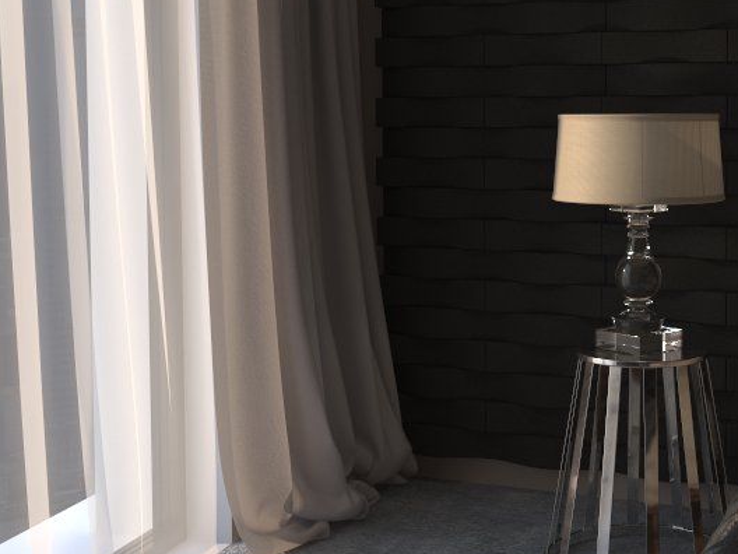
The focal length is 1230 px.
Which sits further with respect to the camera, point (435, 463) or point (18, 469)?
point (435, 463)

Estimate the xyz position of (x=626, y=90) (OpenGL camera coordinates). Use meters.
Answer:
(0.79, 0.58, -3.72)

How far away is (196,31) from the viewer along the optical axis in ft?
11.7

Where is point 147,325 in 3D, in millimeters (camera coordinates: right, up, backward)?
(-530, -113, -3133)

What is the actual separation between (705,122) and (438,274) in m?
1.27

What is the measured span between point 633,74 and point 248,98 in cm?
117

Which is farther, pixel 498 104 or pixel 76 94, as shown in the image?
pixel 498 104

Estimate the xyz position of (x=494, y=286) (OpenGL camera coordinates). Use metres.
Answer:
(0.40, -0.03, -4.00)

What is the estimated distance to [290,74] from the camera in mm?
3658

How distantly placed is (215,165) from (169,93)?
27 cm

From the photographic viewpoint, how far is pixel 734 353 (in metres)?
3.67

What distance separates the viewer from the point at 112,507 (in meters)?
3.06

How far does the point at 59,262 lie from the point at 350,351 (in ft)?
4.50

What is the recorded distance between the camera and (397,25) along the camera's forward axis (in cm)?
408

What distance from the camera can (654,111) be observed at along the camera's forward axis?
145 inches

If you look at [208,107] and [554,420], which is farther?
[554,420]

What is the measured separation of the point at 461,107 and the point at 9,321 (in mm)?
1835

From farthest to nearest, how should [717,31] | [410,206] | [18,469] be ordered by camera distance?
[410,206] → [717,31] → [18,469]

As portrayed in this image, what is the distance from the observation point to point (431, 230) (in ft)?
13.5

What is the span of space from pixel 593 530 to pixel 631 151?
1.20m

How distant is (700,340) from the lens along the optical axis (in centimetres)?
370

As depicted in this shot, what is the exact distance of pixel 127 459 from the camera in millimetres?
3054

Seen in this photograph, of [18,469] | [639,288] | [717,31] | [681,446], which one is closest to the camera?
[18,469]
